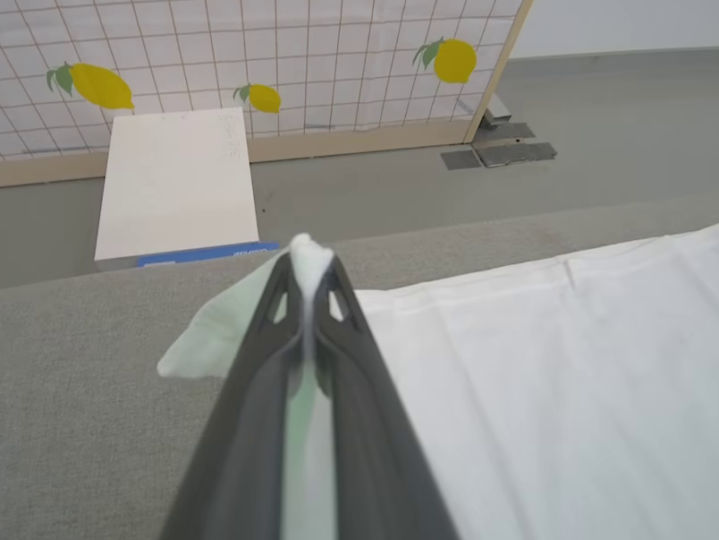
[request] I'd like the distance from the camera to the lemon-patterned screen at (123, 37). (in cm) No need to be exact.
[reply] The camera is 57 centimeters from the lemon-patterned screen at (123, 37).
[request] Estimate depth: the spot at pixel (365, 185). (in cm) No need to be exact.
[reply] I'd say 88 centimeters.
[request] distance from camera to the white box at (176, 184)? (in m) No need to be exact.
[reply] The camera is 0.63 meters from the white box at (176, 184).
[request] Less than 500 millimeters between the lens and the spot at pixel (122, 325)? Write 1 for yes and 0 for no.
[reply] 1
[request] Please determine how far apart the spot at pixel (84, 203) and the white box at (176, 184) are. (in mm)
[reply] roughly 258 millimeters
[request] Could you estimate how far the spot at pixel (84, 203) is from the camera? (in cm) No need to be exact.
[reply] About 74 centimeters from the camera.
